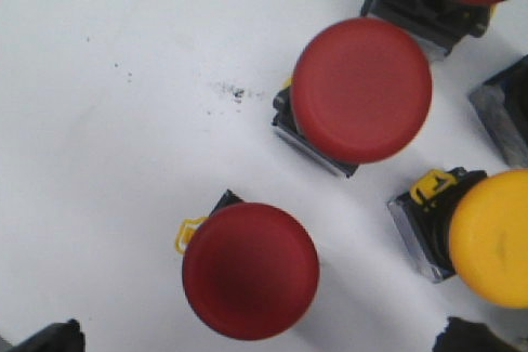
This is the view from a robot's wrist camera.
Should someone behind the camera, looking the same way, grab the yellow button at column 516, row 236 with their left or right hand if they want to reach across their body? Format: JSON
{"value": "left"}

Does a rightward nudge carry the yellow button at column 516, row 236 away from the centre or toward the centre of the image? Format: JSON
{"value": "away from the centre"}

